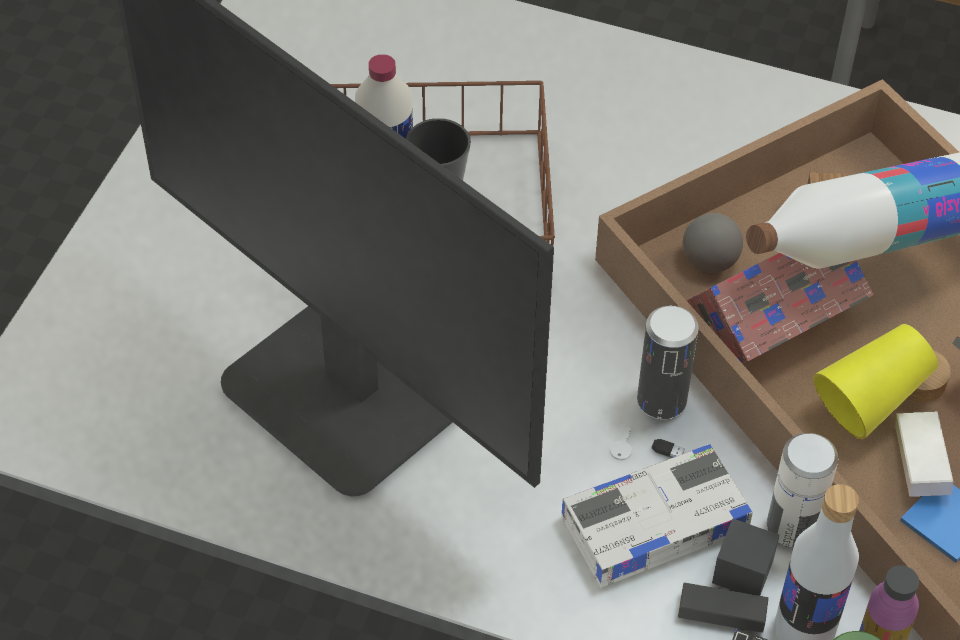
[INFO] line length the block at <723, 607> to the box at <654, 515>: 0.12 m.
[INFO] the can at <667, 362> depth estimate: 1.96 m.
[INFO] farther of the box at <654, 515> and the spot at <766, 119>: The spot at <766, 119>.
[INFO] farther of the spot at <307, 56> and the monitor at <345, 254>: The spot at <307, 56>.
[INFO] distance camera to the block at <723, 607>: 1.88 m.
[INFO] the spot at <312, 183> z distance from camera: 1.80 m.
